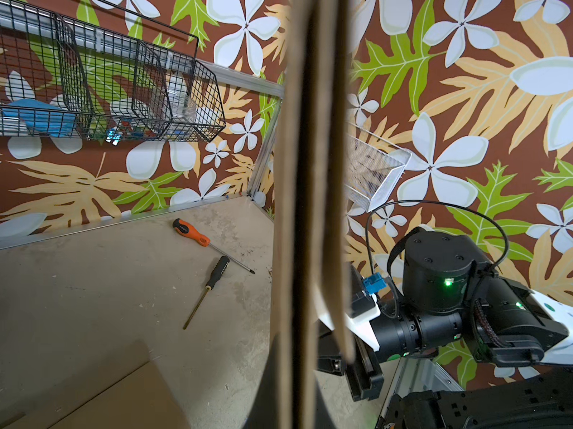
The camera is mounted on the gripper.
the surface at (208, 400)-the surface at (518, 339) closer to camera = The surface at (518, 339).
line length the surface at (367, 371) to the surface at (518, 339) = 151 mm.
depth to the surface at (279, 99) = 827 mm.
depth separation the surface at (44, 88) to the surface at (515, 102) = 64 mm.
